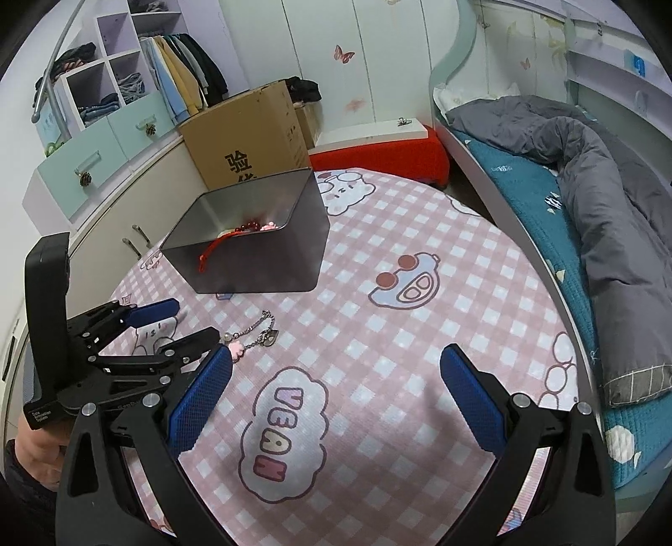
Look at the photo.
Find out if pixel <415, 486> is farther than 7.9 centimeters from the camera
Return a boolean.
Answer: true
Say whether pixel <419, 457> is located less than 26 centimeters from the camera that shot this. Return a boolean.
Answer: true
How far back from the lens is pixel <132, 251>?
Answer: Approximately 69.4 centimeters.
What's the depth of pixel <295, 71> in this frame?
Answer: Looks like 121.3 centimeters.
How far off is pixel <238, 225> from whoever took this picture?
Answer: 29.3 centimeters, roughly.
